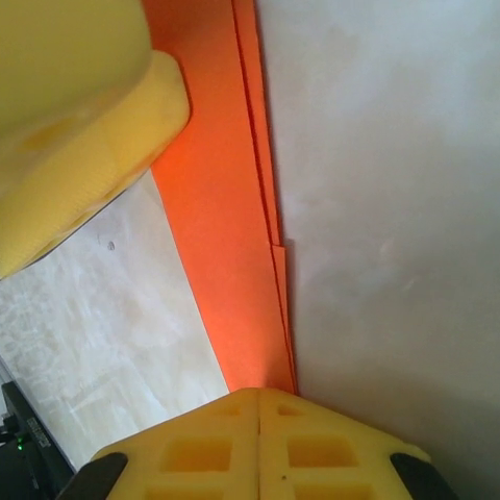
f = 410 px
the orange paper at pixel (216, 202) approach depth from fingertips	1.6 cm
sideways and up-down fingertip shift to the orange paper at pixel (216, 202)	left 1.0 cm, up 4.4 cm
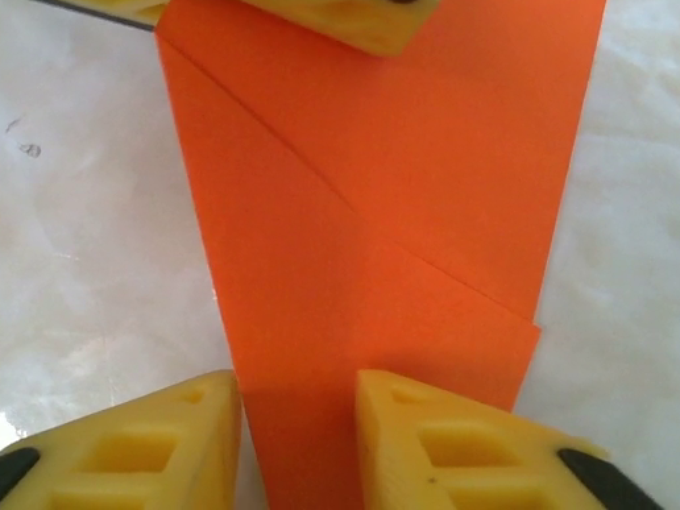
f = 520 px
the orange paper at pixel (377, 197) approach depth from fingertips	2.2 cm
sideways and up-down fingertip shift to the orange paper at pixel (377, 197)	right 1.5 cm, up 2.9 cm
